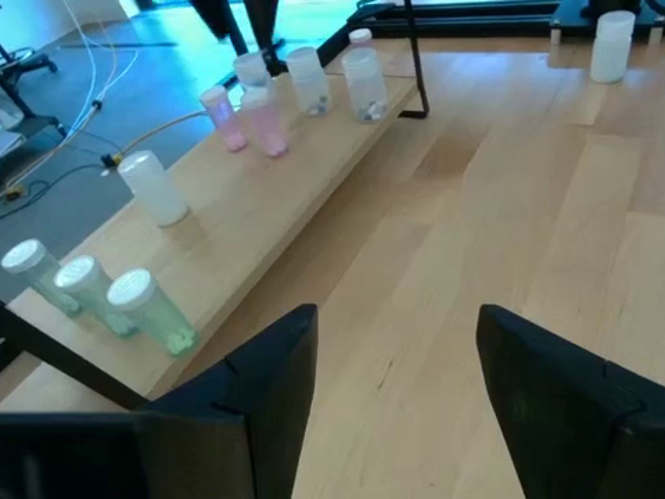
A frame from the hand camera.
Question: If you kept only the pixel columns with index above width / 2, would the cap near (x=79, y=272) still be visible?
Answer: no

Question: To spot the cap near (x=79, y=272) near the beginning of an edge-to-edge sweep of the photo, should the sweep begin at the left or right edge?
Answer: left

